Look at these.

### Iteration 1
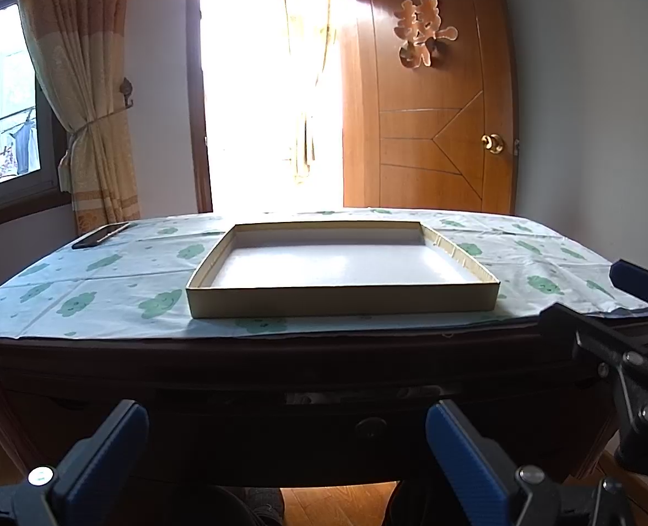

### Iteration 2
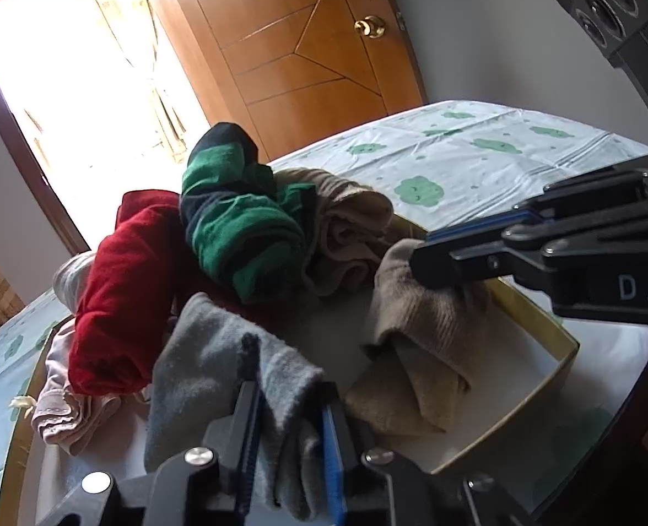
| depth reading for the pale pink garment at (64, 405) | 0.156 m |
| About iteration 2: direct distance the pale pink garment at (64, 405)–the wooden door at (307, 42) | 1.034 m |
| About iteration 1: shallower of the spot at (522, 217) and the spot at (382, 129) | the spot at (522, 217) |
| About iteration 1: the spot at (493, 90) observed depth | 0.820 m |
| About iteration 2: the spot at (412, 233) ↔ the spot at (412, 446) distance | 0.129 m |
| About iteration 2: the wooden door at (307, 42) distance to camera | 0.852 m |
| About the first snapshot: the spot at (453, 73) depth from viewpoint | 0.917 m |
